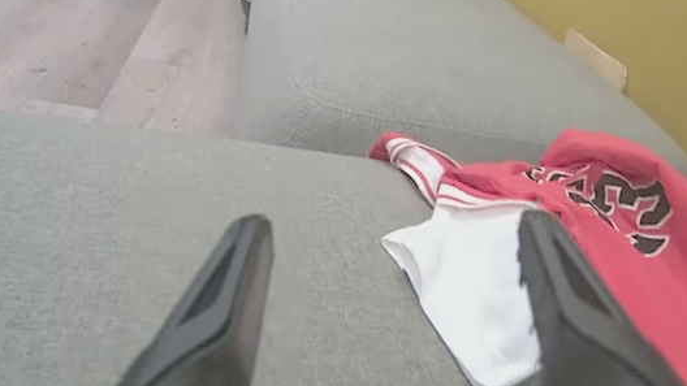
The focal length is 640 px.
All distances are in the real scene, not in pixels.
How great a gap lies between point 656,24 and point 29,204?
38.12 inches

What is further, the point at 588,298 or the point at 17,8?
the point at 17,8

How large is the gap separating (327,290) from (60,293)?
0.120 meters

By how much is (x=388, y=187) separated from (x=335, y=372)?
0.188 m

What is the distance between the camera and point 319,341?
0.288 m

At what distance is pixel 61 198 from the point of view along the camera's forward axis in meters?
0.350

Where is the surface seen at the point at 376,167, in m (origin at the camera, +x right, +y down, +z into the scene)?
(0.025, -0.020, 0.477)

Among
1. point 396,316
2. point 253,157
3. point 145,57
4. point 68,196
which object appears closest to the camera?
point 396,316

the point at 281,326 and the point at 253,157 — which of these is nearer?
the point at 281,326

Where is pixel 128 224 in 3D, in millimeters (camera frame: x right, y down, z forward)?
(-111, 16, 338)

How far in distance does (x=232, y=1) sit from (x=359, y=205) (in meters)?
1.909

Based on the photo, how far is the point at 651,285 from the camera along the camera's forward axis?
370mm

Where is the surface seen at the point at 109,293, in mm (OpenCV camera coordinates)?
(-103, 45, 291)

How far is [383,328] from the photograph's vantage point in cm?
30.4

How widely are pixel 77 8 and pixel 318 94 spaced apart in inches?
51.78

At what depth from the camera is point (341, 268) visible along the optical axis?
1.110ft

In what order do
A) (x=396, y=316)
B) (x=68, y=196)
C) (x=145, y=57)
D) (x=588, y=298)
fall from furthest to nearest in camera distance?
(x=145, y=57) > (x=68, y=196) > (x=396, y=316) > (x=588, y=298)

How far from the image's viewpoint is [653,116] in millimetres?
953

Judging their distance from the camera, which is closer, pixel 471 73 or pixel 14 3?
pixel 471 73

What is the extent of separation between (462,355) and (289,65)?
0.537 m

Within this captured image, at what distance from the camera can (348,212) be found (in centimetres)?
39.6

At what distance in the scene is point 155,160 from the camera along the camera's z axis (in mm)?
411

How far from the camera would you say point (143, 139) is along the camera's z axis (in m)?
0.439
